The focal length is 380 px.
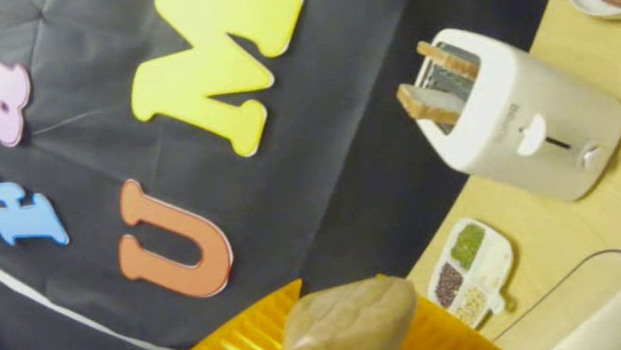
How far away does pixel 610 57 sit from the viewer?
295 mm

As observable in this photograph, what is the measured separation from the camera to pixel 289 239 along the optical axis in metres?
0.761

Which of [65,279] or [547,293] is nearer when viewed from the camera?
[547,293]

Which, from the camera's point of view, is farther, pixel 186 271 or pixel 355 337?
pixel 186 271

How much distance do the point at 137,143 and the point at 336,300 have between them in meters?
0.745

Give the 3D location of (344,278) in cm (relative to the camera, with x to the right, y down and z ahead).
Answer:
(7.2, 25.8, 77.5)

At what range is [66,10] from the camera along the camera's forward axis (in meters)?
0.608

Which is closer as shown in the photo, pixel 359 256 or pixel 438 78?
pixel 438 78

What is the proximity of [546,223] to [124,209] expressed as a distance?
0.816 m

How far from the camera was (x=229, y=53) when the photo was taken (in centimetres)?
62.6

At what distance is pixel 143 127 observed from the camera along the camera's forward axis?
2.325 ft

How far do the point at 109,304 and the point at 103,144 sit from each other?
519mm

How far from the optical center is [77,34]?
63.4cm

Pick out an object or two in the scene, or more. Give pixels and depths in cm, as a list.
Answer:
- spoon [345, 340]: 7.5 cm
- toaster [523, 118]: 26.1 cm

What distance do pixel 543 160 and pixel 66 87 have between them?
0.890m

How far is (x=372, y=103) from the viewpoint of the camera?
24.60 inches

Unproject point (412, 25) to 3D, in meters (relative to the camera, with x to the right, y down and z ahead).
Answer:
(0.169, -0.281, 0.553)

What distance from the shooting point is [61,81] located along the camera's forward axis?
676 millimetres
